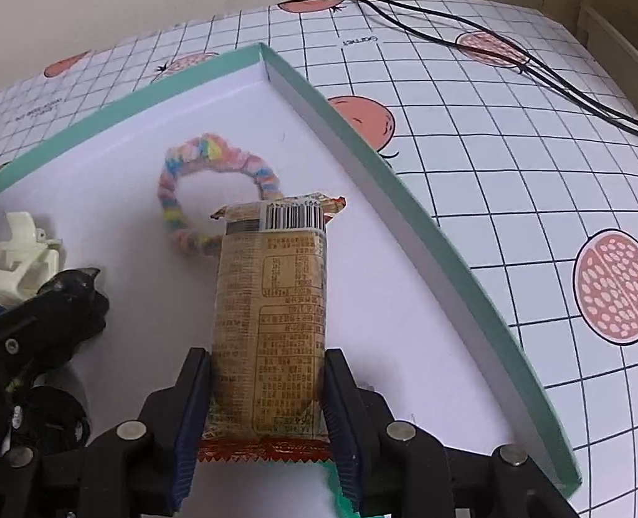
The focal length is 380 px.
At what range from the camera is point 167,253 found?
0.18 meters

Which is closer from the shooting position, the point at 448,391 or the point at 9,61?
the point at 448,391

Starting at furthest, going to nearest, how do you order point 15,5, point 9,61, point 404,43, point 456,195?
point 9,61 → point 15,5 → point 404,43 → point 456,195

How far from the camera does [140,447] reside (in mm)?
66

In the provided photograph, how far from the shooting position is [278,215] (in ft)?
0.44

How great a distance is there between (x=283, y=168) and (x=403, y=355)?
115 millimetres

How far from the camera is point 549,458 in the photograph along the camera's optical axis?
4.13 inches

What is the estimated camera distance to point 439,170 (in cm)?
19.8

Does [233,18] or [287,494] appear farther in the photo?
[233,18]

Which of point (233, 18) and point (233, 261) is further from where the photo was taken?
point (233, 18)

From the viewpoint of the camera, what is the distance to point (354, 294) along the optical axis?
163mm

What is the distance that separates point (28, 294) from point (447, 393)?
197mm

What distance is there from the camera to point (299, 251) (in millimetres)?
128

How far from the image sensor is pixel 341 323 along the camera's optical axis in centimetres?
15.6

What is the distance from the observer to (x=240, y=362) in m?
0.11

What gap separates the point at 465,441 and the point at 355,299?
0.07m

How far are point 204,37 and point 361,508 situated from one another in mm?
373

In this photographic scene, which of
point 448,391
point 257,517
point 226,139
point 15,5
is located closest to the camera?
point 257,517

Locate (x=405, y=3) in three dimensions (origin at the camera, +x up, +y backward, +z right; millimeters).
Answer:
(246, -309, 94)

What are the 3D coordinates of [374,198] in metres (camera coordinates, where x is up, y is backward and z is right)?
(0.028, -0.179, 0.026)

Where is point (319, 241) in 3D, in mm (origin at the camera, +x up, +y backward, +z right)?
(6, -130, 0)

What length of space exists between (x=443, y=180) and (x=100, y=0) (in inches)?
17.48

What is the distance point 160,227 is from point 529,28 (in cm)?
37.6
